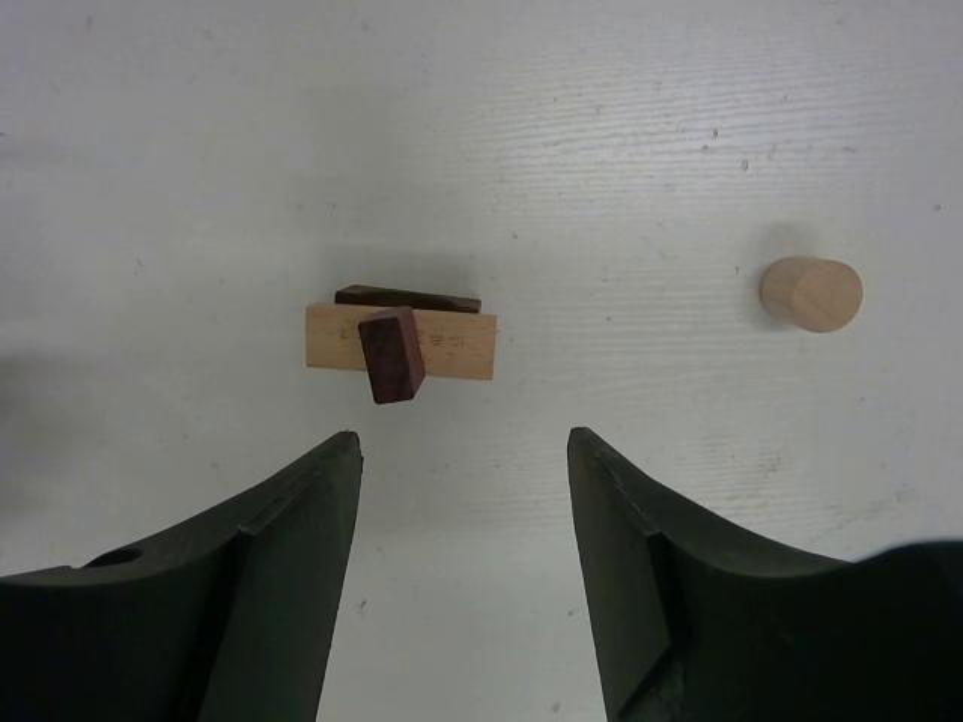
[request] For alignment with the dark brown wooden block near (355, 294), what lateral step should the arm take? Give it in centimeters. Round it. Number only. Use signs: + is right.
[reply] -5
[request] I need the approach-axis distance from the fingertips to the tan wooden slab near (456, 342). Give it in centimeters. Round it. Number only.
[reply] 8
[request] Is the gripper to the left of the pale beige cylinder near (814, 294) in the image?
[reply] Yes
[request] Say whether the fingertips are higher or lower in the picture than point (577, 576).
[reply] Higher
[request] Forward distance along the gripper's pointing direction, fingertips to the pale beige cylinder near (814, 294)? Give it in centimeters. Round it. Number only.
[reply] 9
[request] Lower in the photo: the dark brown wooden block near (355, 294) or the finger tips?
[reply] The finger tips
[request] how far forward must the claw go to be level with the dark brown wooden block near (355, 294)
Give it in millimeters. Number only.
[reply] 100
